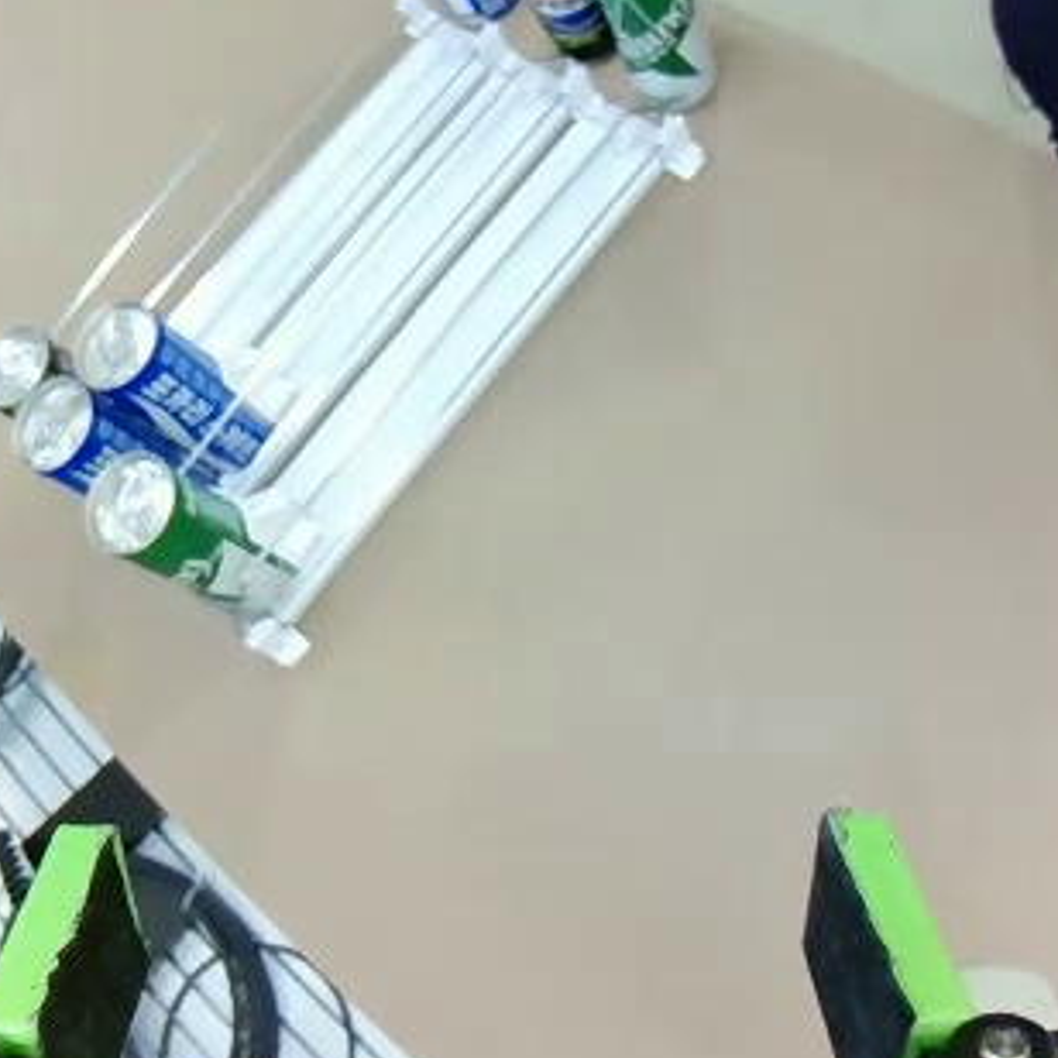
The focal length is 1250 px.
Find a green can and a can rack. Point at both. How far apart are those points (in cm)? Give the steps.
Green can: pixel (149, 516), depth ~ 58.3 cm
Can rack: pixel (372, 300), depth ~ 74.9 cm
Offset across the image ~ 15.3 cm
Depth offset = 74.9 - 58.3 = 16.6 cm
Distance = sqrt(offset across the image**2 + depth offset**2) = sqrt(15.3**2 + 16.6**2) = 22.6 cm
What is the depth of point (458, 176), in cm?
76.1
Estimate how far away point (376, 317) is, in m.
0.744
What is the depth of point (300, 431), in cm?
73.1
